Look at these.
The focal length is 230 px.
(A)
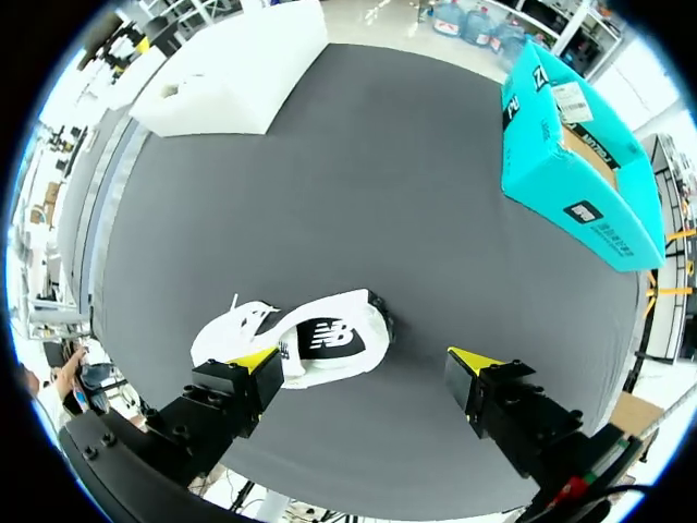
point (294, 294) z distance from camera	11.8 in
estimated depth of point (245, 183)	12.3 in
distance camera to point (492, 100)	12.2 in
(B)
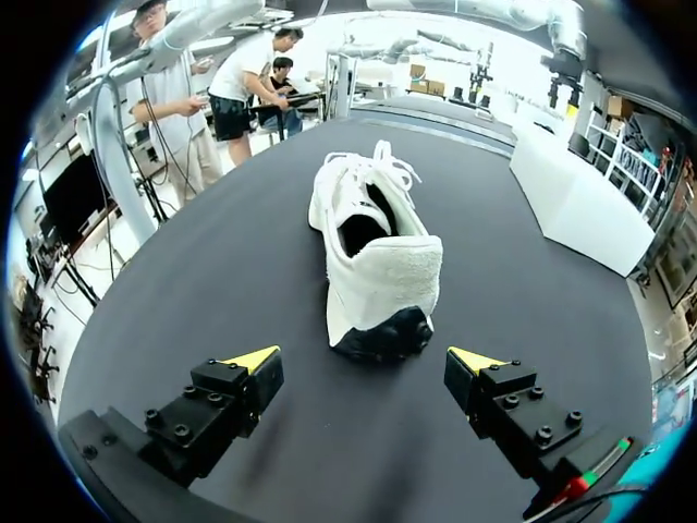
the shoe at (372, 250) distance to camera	4.5 in
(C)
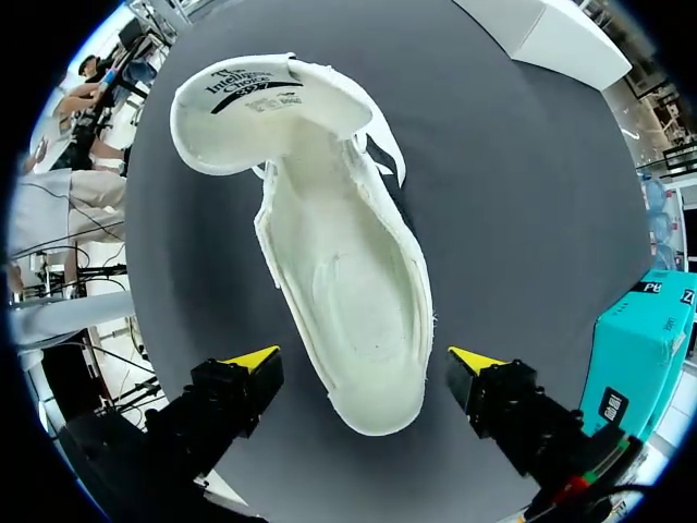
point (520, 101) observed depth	7.1 in
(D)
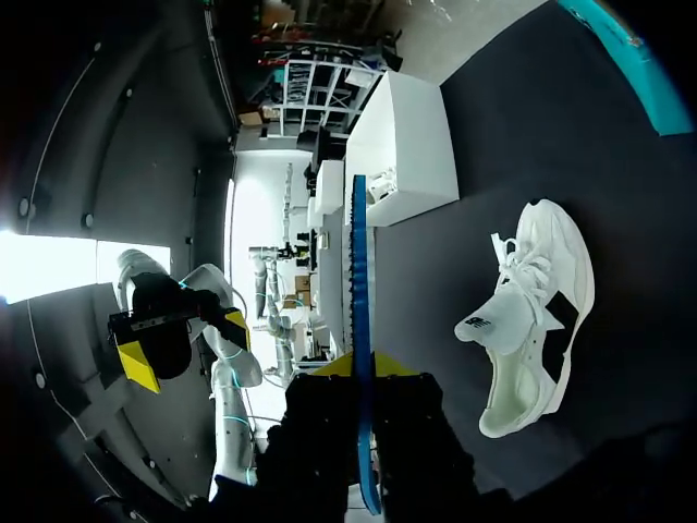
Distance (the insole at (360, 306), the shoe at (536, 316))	7.4 in
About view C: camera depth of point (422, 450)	8.2 in
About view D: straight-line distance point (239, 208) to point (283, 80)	109.2 in
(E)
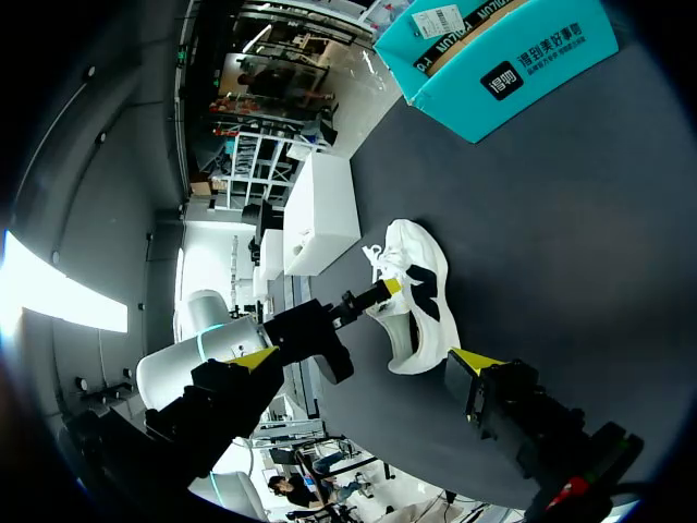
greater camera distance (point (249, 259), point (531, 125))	point (249, 259)
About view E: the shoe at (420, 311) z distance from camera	13.4 in
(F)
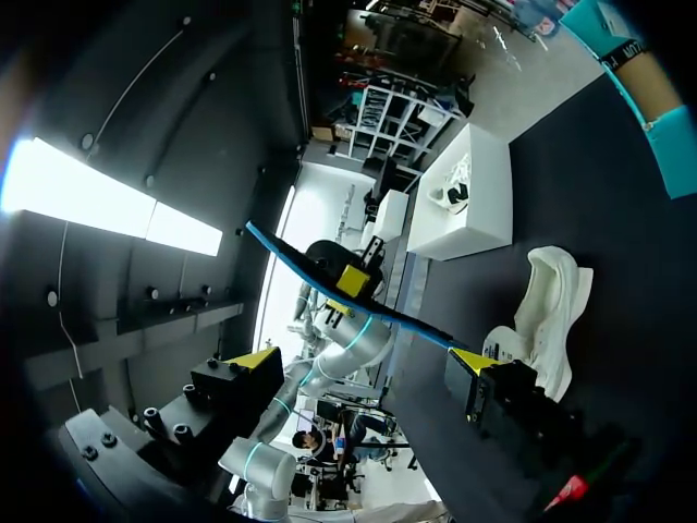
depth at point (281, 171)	179.9 in
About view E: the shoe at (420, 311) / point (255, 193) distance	201.5 in
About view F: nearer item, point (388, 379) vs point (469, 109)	point (388, 379)
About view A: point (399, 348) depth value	11.5 in
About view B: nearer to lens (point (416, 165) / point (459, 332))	point (459, 332)
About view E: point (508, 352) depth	10.8 in
